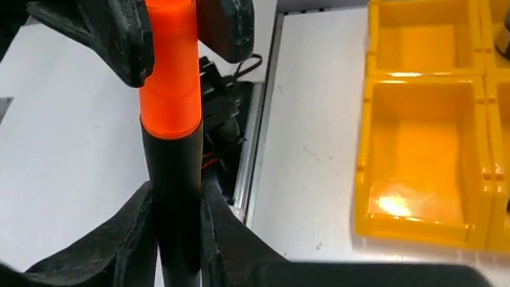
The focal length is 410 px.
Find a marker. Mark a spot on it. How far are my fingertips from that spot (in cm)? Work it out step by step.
Where the fingertips would meet: at (179, 189), depth ≈ 14.9 cm
Marker: at (171, 107), depth ≈ 10.4 cm
Forward = object depth − fingertip depth = 10.4 − 14.9 = -4.5 cm
Right of the fingertips ≈ 0.0 cm
Down from the fingertips ≈ -2.6 cm
Straight-line distance = √(forward² + right² + down²) = √((-4.5)² + 0.0² + (-2.6)²) = 5.2 cm
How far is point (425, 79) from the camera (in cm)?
46.0
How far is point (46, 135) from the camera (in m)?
0.728
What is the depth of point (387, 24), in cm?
59.8
